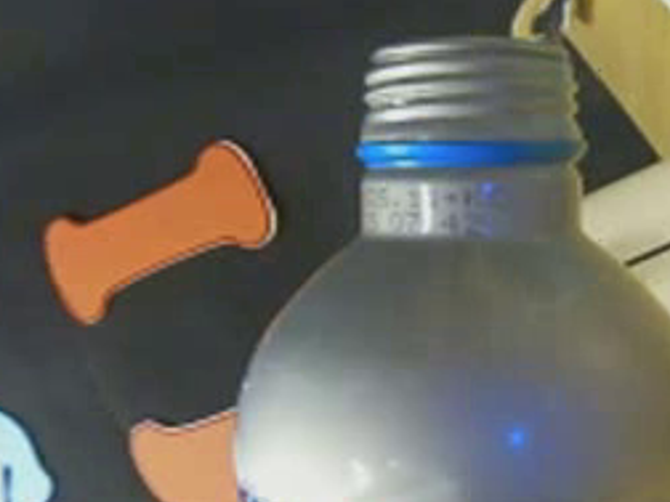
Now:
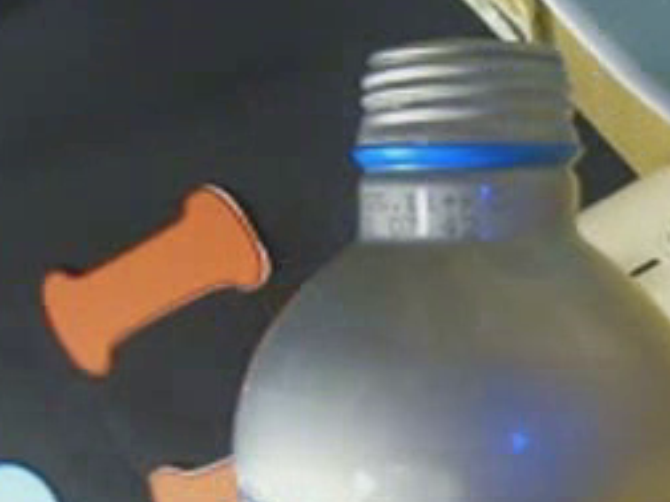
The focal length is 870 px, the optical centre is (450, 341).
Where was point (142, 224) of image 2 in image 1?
[153, 175]
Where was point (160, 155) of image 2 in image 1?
[180, 105]
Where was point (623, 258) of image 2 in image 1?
[631, 248]
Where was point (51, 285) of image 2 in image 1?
[55, 231]
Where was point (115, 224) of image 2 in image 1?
[126, 173]
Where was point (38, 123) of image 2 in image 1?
[59, 68]
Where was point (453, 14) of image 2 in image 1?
out of view
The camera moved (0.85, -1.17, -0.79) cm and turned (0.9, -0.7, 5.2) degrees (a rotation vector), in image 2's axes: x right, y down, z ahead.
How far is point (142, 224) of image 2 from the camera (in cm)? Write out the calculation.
Same point in image 1: (153, 175)
Lens distortion: too large to triangulate
Depth by eye ≈ 81.0 cm
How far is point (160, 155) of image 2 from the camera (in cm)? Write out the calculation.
Same point in image 1: (180, 105)
Lens distortion: too large to triangulate
Depth by eye ≈ 79.5 cm
